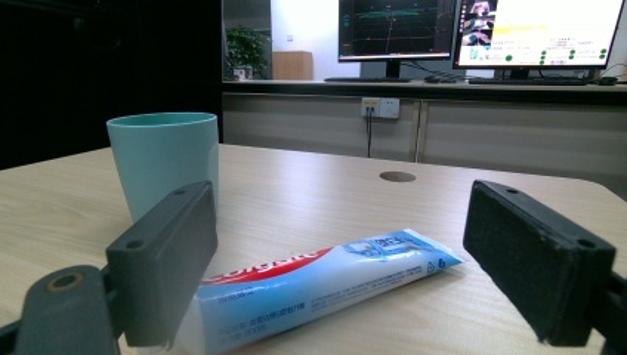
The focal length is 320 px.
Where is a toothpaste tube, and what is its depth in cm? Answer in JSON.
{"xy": [263, 299], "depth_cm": 16.1}
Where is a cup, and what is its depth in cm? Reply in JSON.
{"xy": [164, 144], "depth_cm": 23.7}
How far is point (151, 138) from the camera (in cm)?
23.4
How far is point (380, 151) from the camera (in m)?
1.502
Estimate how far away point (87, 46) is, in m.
1.262
